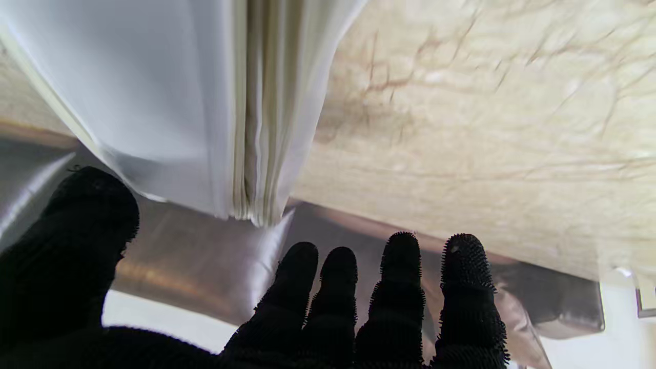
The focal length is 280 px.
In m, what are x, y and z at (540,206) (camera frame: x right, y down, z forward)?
(0.253, 0.015, 0.320)

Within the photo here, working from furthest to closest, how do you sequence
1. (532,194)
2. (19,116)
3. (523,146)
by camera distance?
(19,116)
(532,194)
(523,146)

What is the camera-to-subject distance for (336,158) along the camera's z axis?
1.110 feet

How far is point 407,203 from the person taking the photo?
0.404 m

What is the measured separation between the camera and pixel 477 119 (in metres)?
0.226

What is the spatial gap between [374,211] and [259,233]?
193mm

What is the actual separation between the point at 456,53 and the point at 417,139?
9.6 centimetres

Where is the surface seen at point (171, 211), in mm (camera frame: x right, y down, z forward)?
(-243, 30, 454)

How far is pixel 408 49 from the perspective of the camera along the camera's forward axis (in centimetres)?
18.5

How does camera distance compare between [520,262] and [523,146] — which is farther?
[520,262]

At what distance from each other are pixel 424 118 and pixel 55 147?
0.604m

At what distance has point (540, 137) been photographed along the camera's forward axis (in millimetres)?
226

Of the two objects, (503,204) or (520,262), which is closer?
(503,204)

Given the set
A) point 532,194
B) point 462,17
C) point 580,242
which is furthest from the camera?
point 580,242

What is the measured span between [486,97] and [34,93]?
546 mm

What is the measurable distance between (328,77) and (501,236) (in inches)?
14.60

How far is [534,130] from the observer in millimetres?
222

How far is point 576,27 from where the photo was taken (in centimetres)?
14.8

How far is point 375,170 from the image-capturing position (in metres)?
0.344

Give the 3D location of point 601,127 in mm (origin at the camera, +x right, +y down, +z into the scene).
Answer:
(205, -48, 202)

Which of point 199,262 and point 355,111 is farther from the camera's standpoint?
point 199,262

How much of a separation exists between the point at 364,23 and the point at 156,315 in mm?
423

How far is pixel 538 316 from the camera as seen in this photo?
46.3 centimetres
